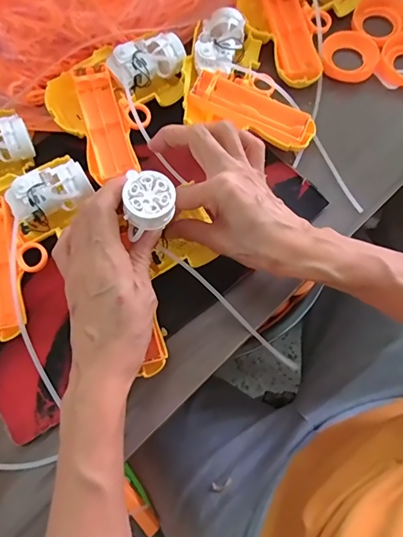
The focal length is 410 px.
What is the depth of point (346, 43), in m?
0.410
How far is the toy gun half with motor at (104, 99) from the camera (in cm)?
38.1
